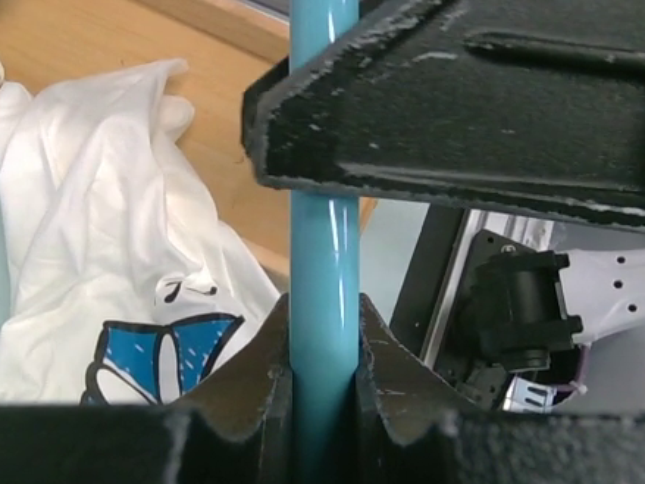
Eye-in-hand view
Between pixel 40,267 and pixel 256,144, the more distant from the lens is pixel 40,267.
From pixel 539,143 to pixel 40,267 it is 43.9 centimetres.
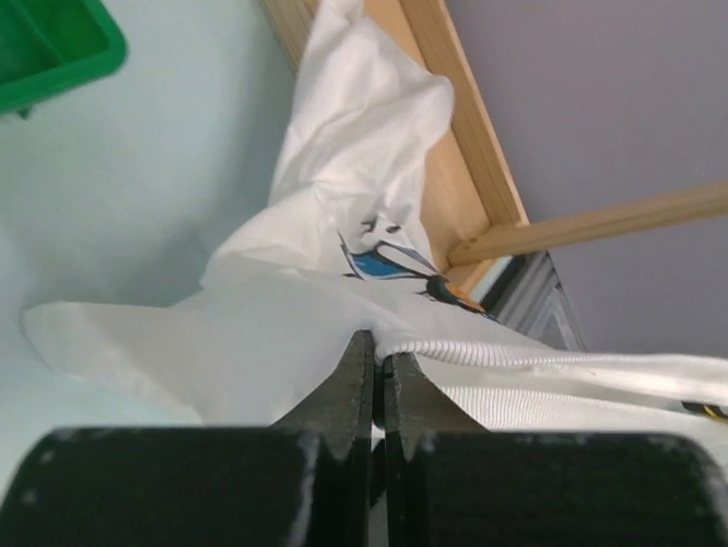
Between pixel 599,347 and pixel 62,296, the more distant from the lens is pixel 599,347.
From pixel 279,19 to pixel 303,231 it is 21.9 centimetres.
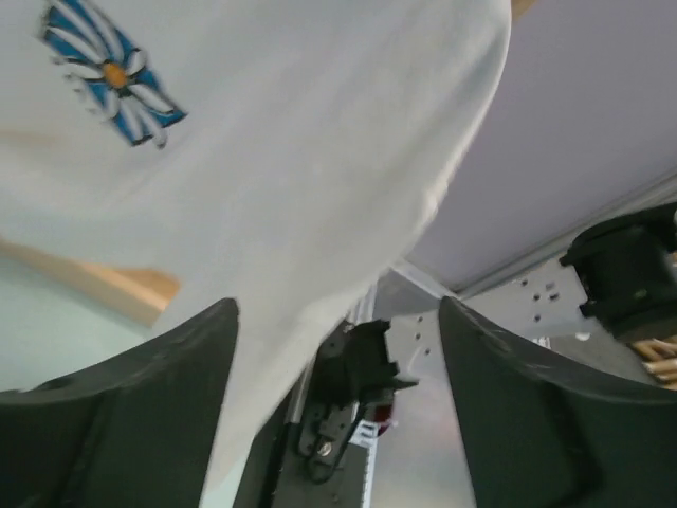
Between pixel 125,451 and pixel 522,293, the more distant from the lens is pixel 522,293.
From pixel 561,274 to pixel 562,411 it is 32.9 centimetres.
